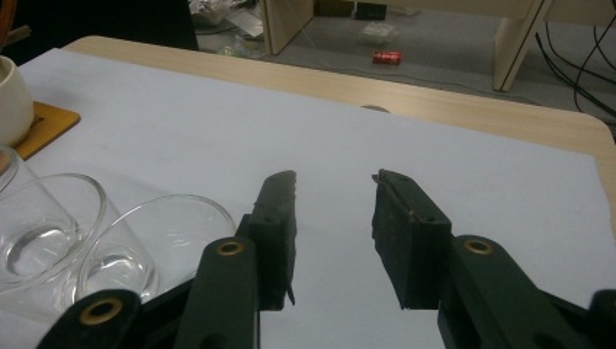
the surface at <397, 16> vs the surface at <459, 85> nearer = the surface at <459, 85>
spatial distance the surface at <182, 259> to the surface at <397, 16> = 233 centimetres
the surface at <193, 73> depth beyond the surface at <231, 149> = 14 centimetres
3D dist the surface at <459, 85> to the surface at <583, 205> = 148 centimetres
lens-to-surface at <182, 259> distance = 20 centimetres
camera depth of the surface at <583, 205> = 25 centimetres
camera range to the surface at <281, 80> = 44 centimetres
